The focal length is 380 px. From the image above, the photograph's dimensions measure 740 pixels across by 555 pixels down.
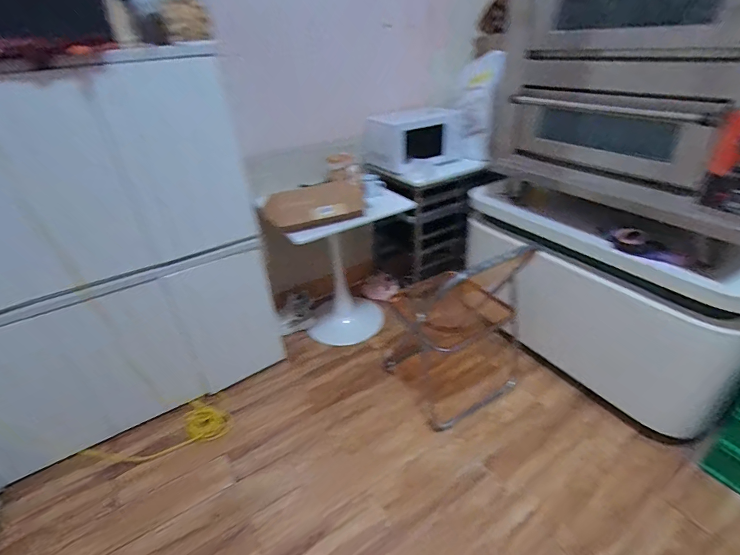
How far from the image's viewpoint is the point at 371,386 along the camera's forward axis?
1.755 m

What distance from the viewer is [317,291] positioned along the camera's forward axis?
7.393ft

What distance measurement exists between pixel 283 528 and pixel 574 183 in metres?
1.640

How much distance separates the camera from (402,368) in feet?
5.888

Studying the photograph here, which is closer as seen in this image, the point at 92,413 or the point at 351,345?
the point at 92,413

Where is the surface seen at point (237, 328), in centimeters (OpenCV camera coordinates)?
(-60.3, 23.4, 175.0)

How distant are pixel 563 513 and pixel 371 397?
80.5 centimetres

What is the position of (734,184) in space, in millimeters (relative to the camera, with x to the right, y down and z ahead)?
(954, -243, 1005)

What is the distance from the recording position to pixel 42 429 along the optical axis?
140.5 cm

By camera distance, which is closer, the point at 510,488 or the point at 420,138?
the point at 510,488

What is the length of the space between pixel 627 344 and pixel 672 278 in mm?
303

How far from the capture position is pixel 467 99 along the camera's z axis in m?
2.092

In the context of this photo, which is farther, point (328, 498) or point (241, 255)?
point (241, 255)

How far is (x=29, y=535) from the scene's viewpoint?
4.093ft

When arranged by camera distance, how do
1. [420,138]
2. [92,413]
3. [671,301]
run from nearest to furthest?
1. [671,301]
2. [92,413]
3. [420,138]

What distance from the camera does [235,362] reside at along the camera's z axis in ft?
5.870

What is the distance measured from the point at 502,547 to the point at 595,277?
3.177 ft

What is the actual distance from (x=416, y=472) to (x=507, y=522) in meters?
0.325

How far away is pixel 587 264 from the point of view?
1.424 m

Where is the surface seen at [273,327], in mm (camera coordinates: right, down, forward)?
(-473, 245, 1884)

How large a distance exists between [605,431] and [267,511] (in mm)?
1289

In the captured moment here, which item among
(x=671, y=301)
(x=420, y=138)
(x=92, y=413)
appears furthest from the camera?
(x=420, y=138)

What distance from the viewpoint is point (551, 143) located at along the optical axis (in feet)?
4.875
